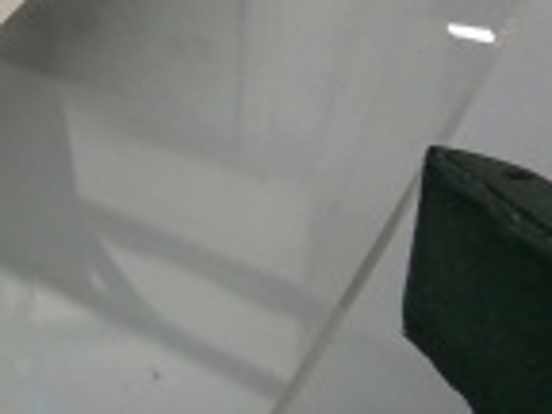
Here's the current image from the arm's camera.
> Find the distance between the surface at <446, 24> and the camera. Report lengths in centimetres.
Depth: 17.3 cm.
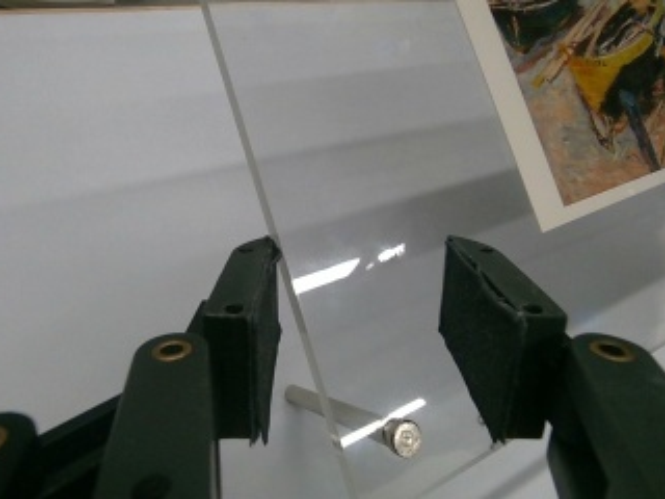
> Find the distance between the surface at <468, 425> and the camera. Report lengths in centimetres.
Depth: 16.1 cm.
